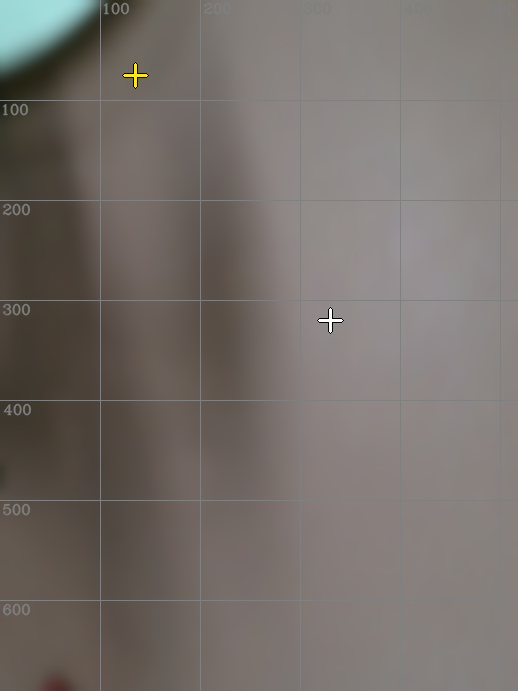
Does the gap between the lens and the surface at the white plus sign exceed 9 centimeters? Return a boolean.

true

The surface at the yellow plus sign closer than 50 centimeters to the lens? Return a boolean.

true

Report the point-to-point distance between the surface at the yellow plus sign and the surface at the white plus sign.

approx. 11 centimeters

